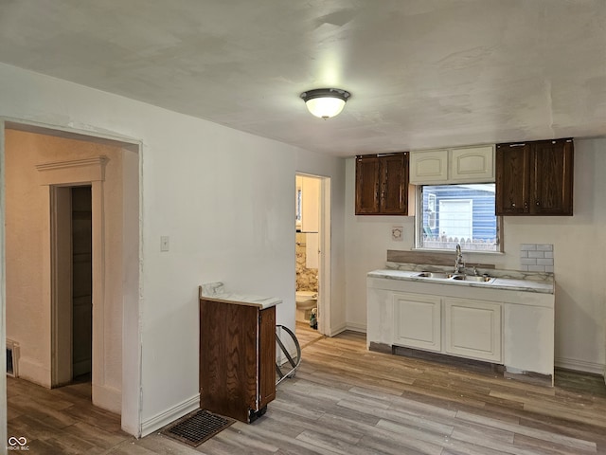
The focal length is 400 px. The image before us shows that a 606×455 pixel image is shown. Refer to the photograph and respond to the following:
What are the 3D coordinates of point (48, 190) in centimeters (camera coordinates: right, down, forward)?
(-224, -33, 352)

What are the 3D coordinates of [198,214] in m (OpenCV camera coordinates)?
(-0.84, -0.10, 3.19)

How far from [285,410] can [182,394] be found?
813 millimetres

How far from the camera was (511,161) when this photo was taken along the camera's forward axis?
409cm

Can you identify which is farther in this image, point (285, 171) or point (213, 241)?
point (285, 171)

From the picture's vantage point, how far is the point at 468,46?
5.95 ft

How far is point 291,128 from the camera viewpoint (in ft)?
11.4

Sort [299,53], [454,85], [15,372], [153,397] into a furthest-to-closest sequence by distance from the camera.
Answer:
1. [15,372]
2. [153,397]
3. [454,85]
4. [299,53]

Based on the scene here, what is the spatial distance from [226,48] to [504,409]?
3.32m

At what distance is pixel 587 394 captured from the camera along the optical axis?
3.47 meters

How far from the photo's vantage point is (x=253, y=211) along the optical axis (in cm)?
377

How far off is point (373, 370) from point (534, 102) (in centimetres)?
278

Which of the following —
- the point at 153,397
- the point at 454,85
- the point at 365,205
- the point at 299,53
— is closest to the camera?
the point at 299,53

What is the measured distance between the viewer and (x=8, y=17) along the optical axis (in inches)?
61.2

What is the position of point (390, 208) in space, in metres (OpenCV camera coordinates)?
(1.06, -0.23, 4.82)

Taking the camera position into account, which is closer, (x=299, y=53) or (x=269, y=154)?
(x=299, y=53)

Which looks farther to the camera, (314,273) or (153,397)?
(314,273)

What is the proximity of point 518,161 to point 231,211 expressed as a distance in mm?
2917

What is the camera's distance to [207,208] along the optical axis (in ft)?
10.8

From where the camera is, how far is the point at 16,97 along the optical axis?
2.10 metres

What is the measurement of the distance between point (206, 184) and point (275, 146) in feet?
3.38

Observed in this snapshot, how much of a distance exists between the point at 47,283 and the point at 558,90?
4195mm

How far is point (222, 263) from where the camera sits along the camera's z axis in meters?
3.43
